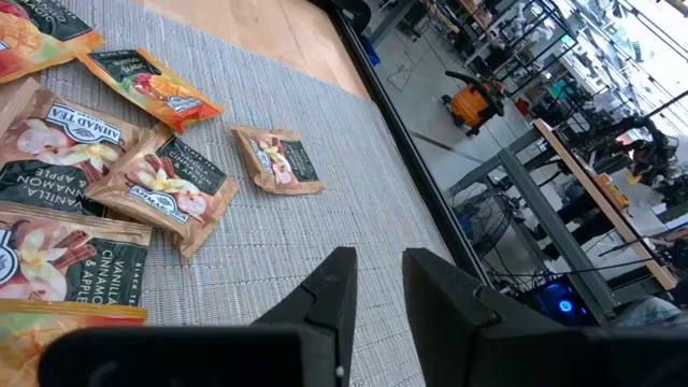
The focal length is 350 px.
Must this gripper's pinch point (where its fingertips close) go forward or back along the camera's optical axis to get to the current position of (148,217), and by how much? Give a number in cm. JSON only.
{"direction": "forward", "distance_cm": 7.5}

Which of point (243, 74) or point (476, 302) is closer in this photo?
point (476, 302)

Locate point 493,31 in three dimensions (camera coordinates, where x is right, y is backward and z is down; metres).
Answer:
(1.901, -4.440, -2.103)

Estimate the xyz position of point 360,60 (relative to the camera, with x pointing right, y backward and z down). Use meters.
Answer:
(0.023, -0.537, -0.208)

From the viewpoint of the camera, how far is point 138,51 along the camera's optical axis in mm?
256

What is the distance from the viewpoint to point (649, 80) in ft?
12.799

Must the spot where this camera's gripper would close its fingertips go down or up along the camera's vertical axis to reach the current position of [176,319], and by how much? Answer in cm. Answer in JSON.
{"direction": "down", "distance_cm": 4.4}

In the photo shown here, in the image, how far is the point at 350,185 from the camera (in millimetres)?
348

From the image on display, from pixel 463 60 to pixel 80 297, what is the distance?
5.142m

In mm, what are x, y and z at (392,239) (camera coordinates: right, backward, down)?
(46, -340, 43)

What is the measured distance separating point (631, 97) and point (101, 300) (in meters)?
5.302

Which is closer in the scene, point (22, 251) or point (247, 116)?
point (22, 251)

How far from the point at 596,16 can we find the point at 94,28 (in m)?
5.411

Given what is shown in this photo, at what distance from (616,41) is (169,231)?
17.655ft

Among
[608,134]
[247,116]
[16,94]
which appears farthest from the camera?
[608,134]

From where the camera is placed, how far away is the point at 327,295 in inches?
2.75

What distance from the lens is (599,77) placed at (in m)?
4.146

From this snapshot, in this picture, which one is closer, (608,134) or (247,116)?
(247,116)

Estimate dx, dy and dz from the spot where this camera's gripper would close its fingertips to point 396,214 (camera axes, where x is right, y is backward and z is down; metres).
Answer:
(0.043, -0.261, 0.002)

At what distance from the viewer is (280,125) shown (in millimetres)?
325

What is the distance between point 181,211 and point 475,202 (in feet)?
6.625

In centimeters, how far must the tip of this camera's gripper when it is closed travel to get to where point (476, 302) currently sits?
4.5

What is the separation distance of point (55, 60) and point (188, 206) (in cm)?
11.7

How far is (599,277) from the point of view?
2.076 meters

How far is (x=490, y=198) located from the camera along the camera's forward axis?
206.7 centimetres

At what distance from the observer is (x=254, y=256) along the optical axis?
22.6 centimetres

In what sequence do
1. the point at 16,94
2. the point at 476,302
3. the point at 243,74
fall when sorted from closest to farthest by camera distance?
the point at 476,302 < the point at 16,94 < the point at 243,74
